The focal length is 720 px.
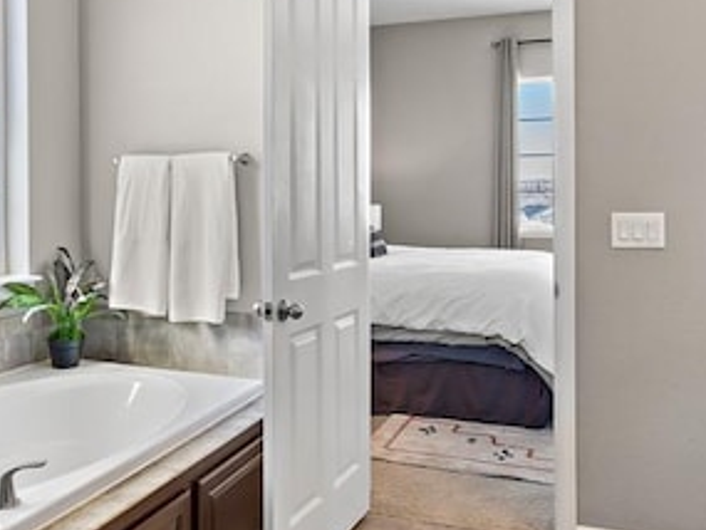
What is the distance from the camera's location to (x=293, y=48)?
2085 millimetres

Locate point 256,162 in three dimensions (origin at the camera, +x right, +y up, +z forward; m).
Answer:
(-0.39, 0.41, 2.81)

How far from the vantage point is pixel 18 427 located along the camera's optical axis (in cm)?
254

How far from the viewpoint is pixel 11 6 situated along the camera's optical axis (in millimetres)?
2749

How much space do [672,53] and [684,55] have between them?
0.12 feet

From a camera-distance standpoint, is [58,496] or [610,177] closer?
[58,496]

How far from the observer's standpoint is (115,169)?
3.04m

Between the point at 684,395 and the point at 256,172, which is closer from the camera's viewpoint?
the point at 684,395

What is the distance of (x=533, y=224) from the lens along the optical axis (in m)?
6.60

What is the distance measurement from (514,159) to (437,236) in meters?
1.00

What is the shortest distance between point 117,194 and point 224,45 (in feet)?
2.49

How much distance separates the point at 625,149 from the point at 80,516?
1.93 m

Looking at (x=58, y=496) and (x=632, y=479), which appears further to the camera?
(x=632, y=479)

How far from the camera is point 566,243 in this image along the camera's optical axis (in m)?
2.45

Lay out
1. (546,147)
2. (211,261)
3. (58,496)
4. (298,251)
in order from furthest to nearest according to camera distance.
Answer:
(546,147) → (211,261) → (298,251) → (58,496)

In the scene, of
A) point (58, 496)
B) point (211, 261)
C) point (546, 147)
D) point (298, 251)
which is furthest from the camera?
point (546, 147)

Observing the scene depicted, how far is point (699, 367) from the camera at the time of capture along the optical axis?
2363mm

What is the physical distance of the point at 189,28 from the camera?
2.87 meters

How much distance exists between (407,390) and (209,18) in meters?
2.19

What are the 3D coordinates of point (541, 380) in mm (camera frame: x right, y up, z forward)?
(951, -573, 3739)

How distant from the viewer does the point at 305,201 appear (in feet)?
7.24

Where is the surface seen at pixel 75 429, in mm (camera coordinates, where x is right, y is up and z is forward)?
(-1032, -603, 2670)

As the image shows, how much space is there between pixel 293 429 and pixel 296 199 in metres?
0.69
